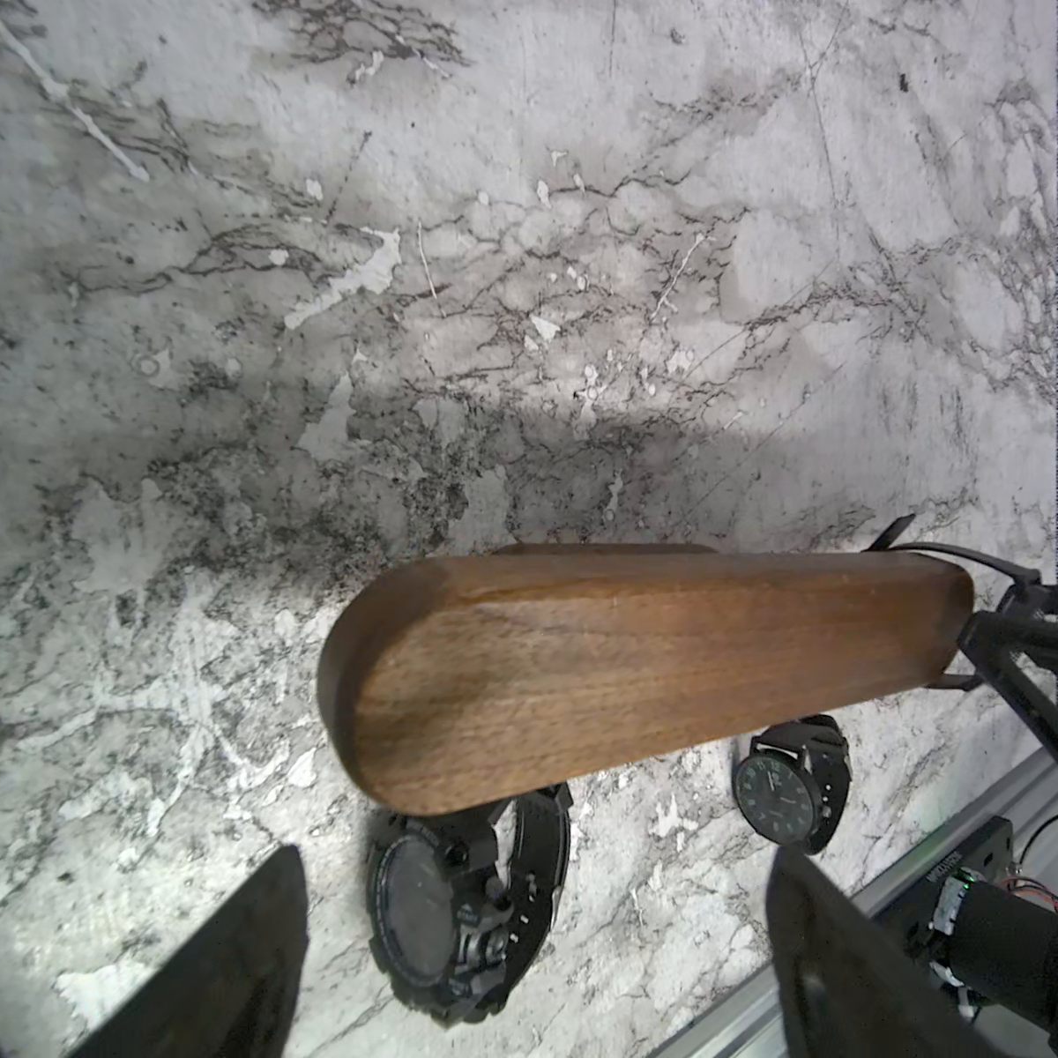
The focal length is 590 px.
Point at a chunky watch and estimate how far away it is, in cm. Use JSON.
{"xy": [468, 915], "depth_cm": 15.6}
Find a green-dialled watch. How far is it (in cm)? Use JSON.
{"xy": [793, 793], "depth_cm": 26.6}
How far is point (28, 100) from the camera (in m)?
0.140
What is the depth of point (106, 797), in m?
0.153
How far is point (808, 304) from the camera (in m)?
0.306
